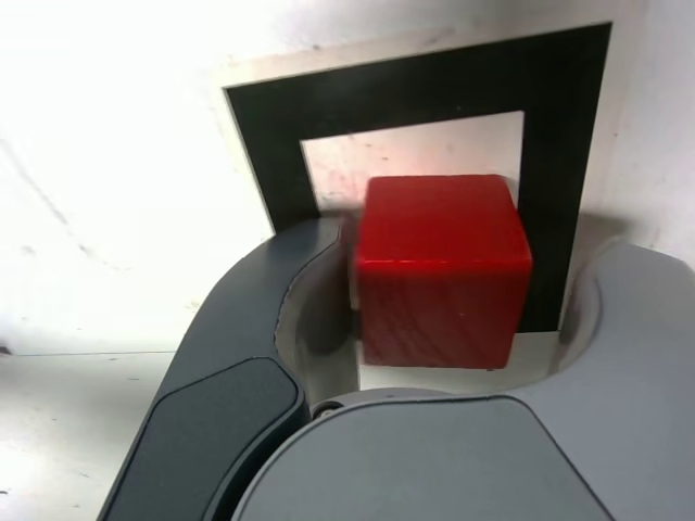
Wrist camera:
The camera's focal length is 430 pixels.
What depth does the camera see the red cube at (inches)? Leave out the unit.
3.8
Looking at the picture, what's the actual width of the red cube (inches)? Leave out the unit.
1.5
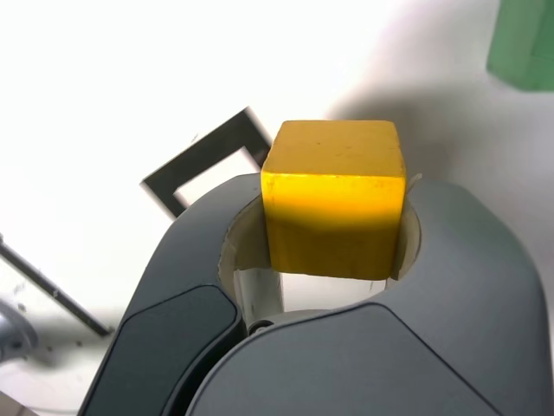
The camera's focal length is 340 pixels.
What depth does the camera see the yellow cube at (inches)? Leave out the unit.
3.7
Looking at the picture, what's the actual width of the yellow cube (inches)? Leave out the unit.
1.5
